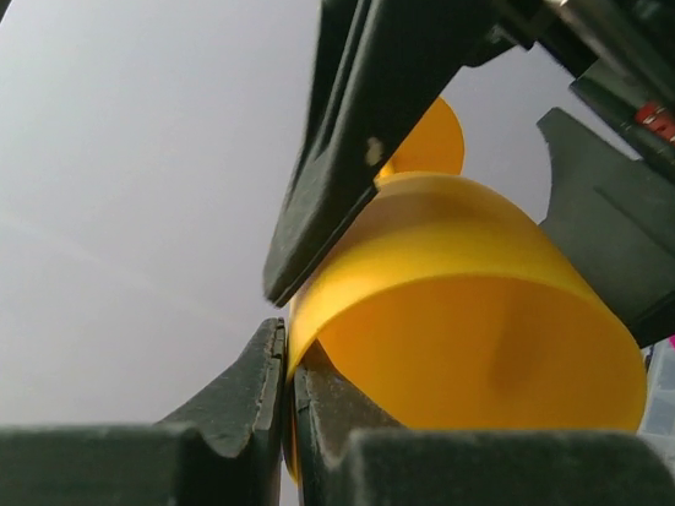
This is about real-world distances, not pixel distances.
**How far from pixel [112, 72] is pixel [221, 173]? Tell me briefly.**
~0.197 m

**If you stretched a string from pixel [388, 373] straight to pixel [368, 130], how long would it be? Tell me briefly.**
Roughly 0.075 m in a straight line.

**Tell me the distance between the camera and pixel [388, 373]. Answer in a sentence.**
I'd say 0.155 m.

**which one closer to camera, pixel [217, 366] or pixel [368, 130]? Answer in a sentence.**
Pixel [368, 130] is the nearer one.

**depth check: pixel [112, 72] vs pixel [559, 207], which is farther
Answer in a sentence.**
My answer is pixel [112, 72].

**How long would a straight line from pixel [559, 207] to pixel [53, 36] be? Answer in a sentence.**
They're about 0.721 m apart.

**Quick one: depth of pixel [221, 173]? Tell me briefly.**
About 0.689 m from the camera.

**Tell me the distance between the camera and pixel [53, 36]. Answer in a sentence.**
I'd estimate 0.677 m.

